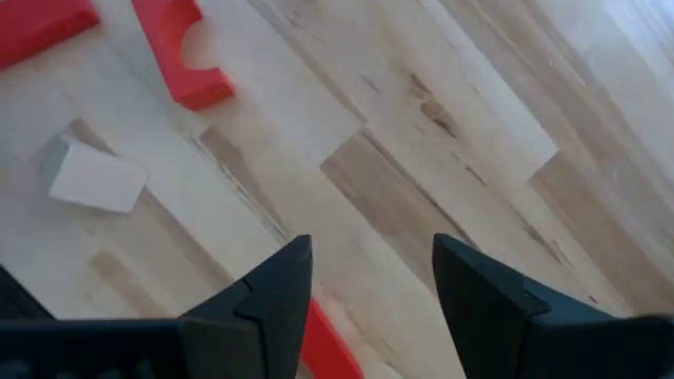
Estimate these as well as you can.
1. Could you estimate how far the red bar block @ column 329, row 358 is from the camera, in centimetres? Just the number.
21.3
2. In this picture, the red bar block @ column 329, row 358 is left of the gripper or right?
left
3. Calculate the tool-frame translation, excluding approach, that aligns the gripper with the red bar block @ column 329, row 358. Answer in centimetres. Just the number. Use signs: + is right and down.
(-2.0, 11.7)
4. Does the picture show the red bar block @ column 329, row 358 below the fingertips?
yes
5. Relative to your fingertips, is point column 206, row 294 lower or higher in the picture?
lower
